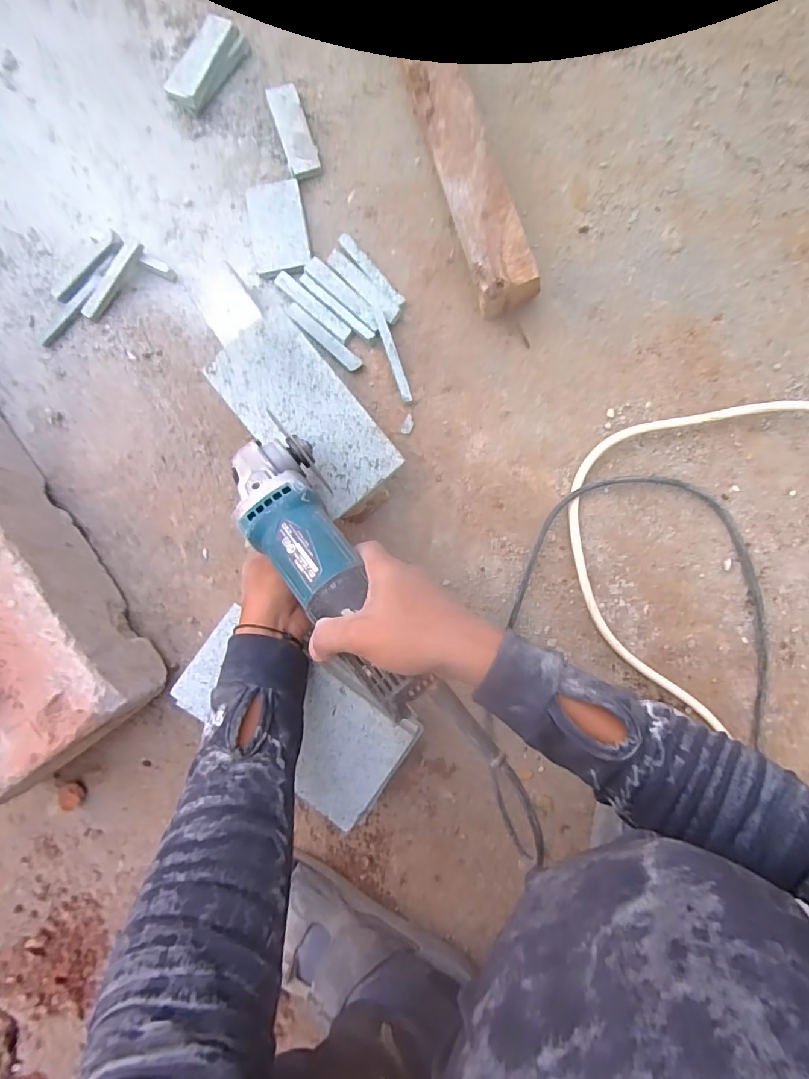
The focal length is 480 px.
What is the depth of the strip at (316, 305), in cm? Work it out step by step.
Edges: (277, 274), (348, 339)
Actual size ≈ 10.2 cm
Apparent size = √((348 - 277)² + (339 - 274)²) = 96 px
Distance from the camera = focal length × actual size / apparent size = 480 × 10.2 / 96 = 51.0 cm
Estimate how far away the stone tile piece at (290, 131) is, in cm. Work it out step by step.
Edges: (279, 85), (309, 177)
Actual size ≈ 10.5 cm
Apparent size = √((309 - 279)² + (177 - 85)²) = 97 px
Distance from the camera = focal length × actual size / apparent size = 480 × 10.5 / 97 = 52.0 cm
